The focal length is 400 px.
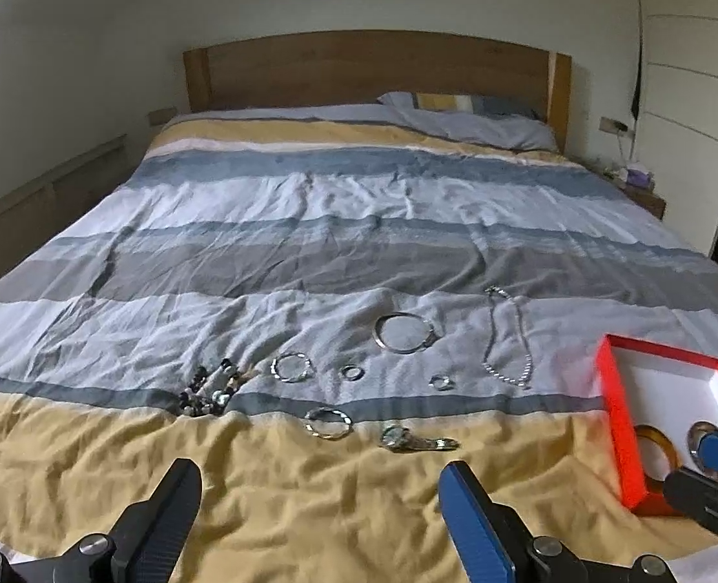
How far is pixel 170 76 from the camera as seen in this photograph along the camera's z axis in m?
1.660

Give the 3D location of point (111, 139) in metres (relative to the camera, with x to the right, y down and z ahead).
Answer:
(-1.261, -0.871, 1.709)

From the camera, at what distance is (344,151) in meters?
1.233

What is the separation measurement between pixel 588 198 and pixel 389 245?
2.376ft

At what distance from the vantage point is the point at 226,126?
4.610 ft

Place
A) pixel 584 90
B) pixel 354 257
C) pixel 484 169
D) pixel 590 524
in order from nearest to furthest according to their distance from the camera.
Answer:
pixel 590 524 < pixel 354 257 < pixel 484 169 < pixel 584 90

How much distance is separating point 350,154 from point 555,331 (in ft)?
3.035

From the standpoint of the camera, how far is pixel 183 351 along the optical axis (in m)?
0.404

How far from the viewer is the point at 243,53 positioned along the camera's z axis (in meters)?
1.603

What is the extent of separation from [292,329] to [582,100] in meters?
2.070

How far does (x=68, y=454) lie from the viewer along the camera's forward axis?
0.276 meters

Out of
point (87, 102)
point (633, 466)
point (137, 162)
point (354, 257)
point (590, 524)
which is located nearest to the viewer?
point (590, 524)

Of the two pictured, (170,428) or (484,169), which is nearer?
(170,428)

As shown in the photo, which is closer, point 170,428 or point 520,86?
point 170,428

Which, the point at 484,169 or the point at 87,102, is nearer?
the point at 484,169

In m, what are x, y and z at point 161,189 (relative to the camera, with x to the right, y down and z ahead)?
(-0.525, -0.298, 0.972)

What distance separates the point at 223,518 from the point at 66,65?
6.510 ft

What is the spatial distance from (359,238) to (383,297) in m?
0.183

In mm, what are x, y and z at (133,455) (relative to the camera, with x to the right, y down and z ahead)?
(-197, 138, 286)

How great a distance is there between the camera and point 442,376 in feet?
1.245

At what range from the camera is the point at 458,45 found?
5.144 ft

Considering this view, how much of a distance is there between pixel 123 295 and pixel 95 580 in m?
0.546

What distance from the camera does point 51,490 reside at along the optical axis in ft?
0.798
